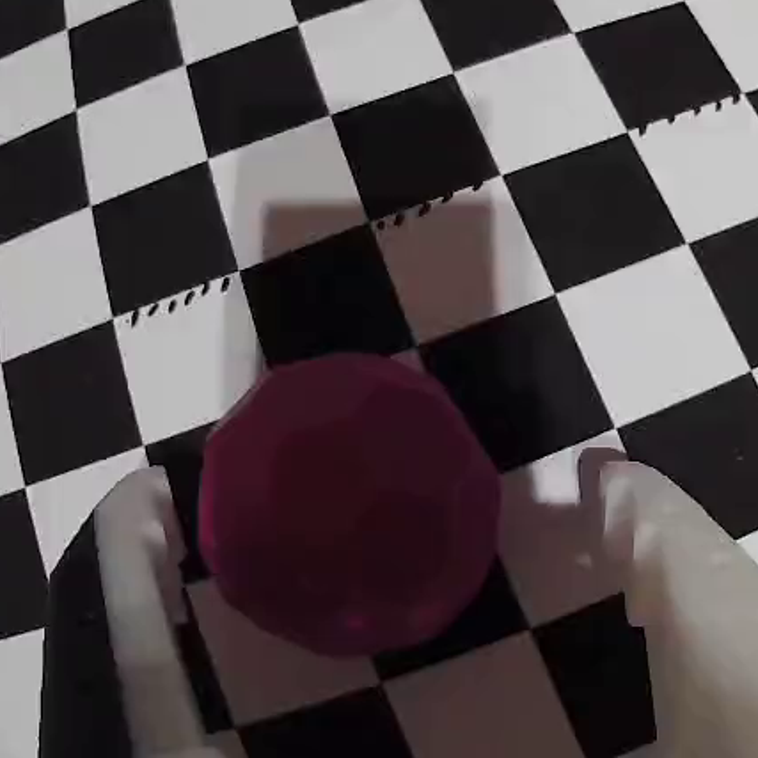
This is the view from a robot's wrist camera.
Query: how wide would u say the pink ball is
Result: about 1.2 inches
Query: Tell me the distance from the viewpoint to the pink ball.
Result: about 3.7 inches
